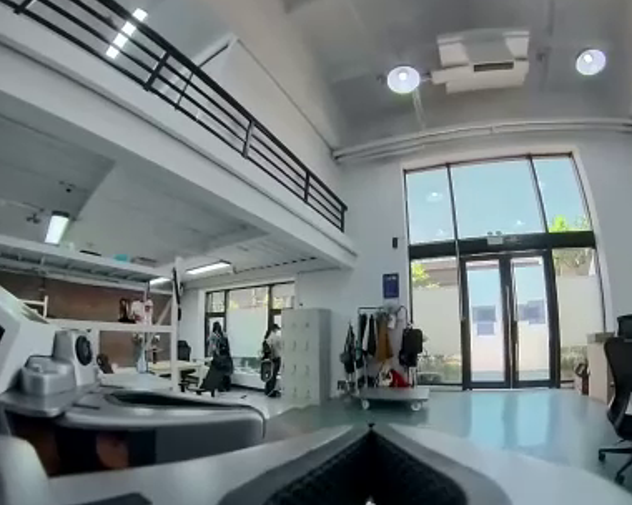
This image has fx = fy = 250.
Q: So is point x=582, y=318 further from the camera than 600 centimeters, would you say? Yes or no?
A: no
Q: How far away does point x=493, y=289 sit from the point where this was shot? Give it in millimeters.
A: 3665 millimeters
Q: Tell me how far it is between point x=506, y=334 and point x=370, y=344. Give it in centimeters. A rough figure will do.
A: 243 centimeters
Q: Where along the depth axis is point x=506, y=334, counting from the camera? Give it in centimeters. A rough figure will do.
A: 332 centimeters
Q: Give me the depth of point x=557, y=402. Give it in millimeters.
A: 1979 millimeters
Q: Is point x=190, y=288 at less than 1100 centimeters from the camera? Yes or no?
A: yes
